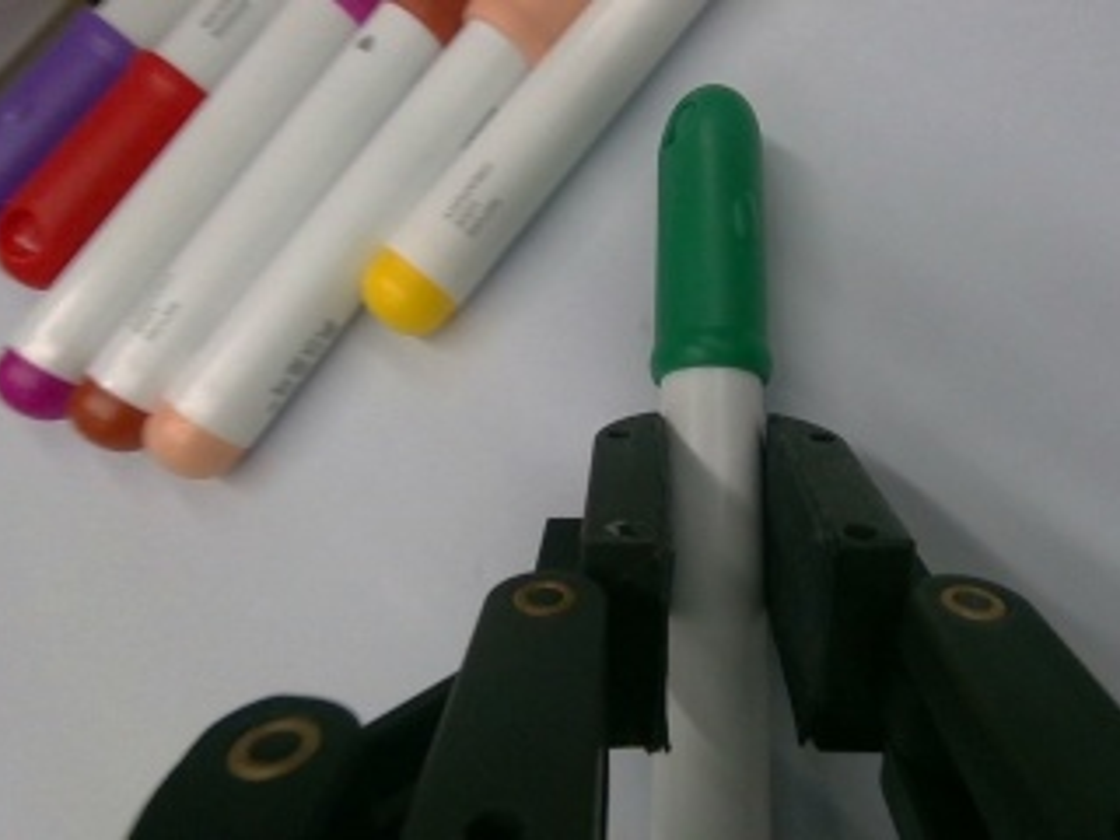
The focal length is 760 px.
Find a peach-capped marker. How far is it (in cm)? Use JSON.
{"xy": [362, 89], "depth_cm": 12.7}
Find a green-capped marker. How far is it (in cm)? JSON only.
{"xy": [712, 218], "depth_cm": 9.6}
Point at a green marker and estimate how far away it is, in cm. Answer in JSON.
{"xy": [712, 358], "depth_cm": 9.2}
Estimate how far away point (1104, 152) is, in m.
0.118
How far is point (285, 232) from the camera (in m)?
0.125
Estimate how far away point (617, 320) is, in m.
0.124
